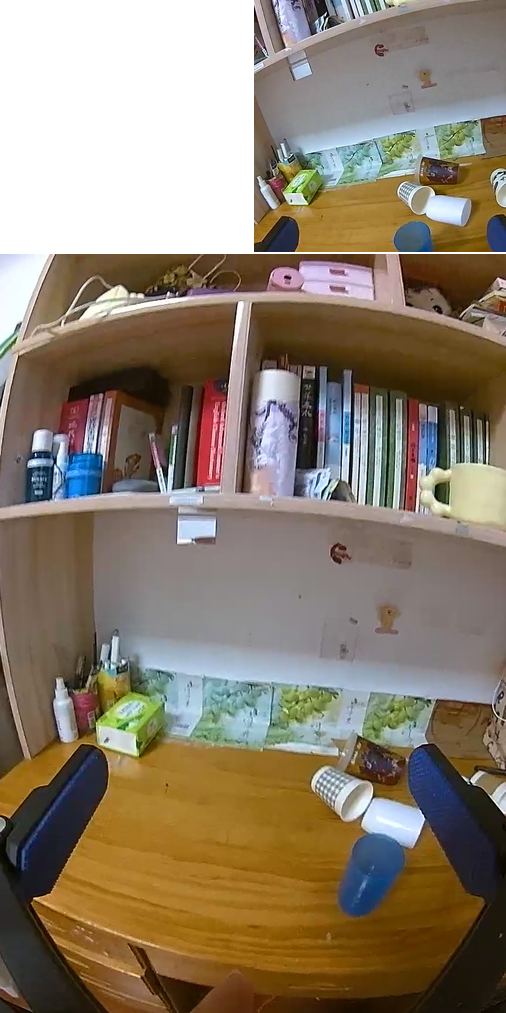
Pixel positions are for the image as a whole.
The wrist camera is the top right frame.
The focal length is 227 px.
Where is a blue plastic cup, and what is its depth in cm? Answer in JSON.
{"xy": [414, 248], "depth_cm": 32.7}
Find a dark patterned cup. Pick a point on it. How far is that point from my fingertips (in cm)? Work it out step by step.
Where the fingertips would meet: at (395, 213), depth ≈ 12.9 cm
Dark patterned cup: at (437, 171), depth ≈ 57.0 cm
Forward = object depth − fingertip depth = 57.0 − 12.9 = 44.1 cm
Right of the fingertips ≈ 11.1 cm
Down from the fingertips ≈ 1.5 cm
Total distance = √(forward² + right² + down²) = √(44.1² + 11.1² + 1.5²) = 45.5 cm
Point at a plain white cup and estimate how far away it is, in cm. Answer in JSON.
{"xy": [448, 209], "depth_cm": 44.9}
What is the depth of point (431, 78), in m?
0.64
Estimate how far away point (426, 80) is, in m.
0.64
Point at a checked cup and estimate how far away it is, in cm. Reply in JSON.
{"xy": [414, 196], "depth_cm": 50.3}
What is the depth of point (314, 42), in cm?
35.2
